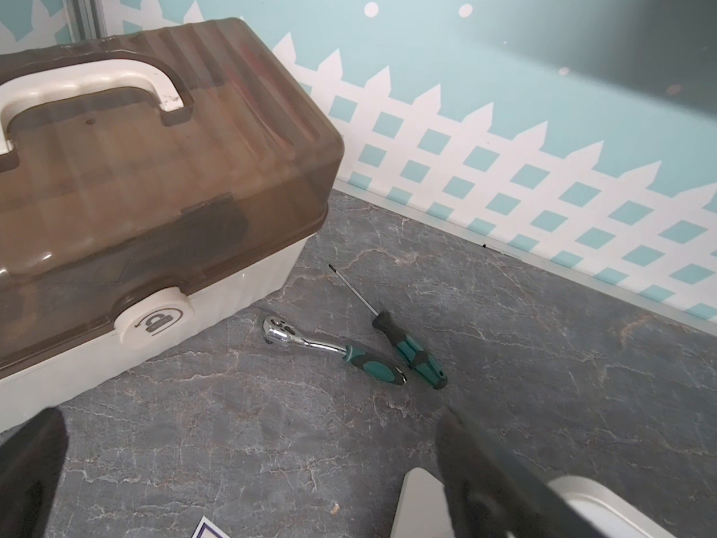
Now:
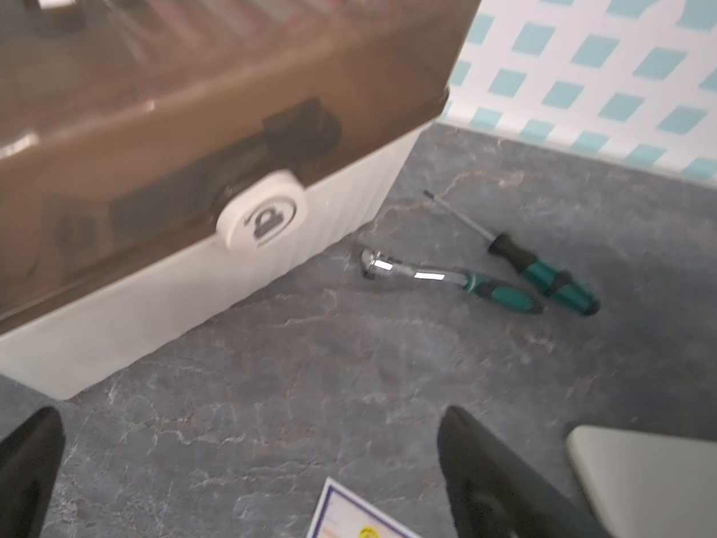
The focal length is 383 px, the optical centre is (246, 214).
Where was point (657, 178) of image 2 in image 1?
[526, 266]
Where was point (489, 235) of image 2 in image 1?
[374, 310]
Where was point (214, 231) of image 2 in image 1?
[113, 329]
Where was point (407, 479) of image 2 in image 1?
[268, 521]
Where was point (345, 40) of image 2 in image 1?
[216, 205]
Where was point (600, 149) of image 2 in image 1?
[489, 233]
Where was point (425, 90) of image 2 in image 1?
[300, 218]
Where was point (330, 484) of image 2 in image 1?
[204, 522]
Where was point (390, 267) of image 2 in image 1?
[284, 336]
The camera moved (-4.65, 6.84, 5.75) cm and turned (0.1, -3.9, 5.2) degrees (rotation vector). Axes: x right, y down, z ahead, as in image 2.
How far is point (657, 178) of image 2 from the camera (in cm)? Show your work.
In image 1: (526, 266)
Lens distortion: small
Corrected for the turn = (526, 266) rotated by (-0.1, 3.9, -5.2) degrees = (572, 241)
Shift in x = 572 − 657 = -85 px
Pixels from centre = 572 − 246 = 326 px
Depth = (focal length × move right − pixels from centre × move ahead) ÷ shift = (383 × (-4.65) − 326 × 5.75) ÷ (-85) = (-1780.95 − 1874.5) ÷ (-85) = -3655.45 ÷ (-85) = 43.0 cm
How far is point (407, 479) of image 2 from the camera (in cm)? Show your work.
In image 1: (268, 521)
Lens distortion: small, but non-square pixels can throw off triangulation
Depth by eye ≈ 25.5 cm
